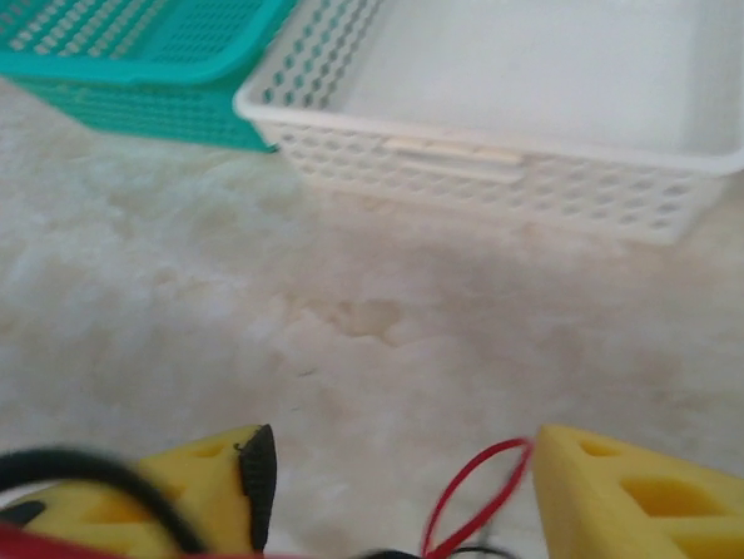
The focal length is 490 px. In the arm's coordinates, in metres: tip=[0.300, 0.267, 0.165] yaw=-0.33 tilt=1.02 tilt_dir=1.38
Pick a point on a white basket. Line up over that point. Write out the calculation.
White basket: pixel (539, 70)
Where the gripper would land: (475, 515)
Offset right in the picture ≈ 0.070 m
Offset up in the picture ≈ 0.281 m
Picture right, in the arm's axes = (cos(yaw), sin(yaw)) = (cos(-0.33), sin(-0.33)) = (0.946, -0.324)
Picture up, in the arm's axes = (-sin(yaw), cos(yaw)) = (0.324, 0.946)
Move = offset right * picture right + offset up * picture up = 0.070 * (0.946, -0.324) + 0.281 * (0.324, 0.946) = (0.157, 0.243) m
Target = tip + move = (0.300, 0.267) + (0.157, 0.243) = (0.457, 0.510) m
Distance to move = sqrt(0.157^2 + 0.243^2) = 0.289 m
Lined up already (within 0.02 m)? 0.289 >= 0.02, so no
